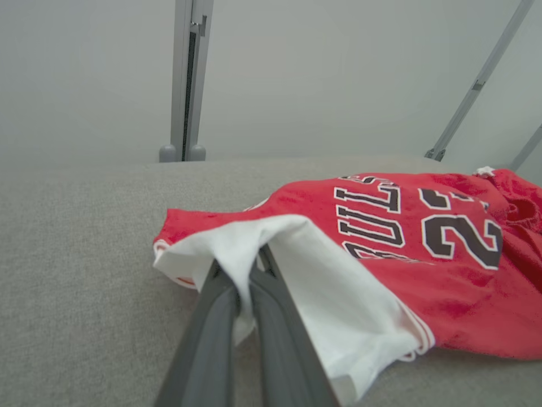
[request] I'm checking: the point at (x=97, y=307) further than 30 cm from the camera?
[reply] no
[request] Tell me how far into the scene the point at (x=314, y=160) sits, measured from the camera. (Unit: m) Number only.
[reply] 0.451
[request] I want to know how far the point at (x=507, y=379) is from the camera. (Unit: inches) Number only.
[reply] 7.9
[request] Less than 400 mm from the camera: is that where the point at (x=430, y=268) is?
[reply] yes
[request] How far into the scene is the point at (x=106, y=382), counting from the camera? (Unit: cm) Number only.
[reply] 12.4
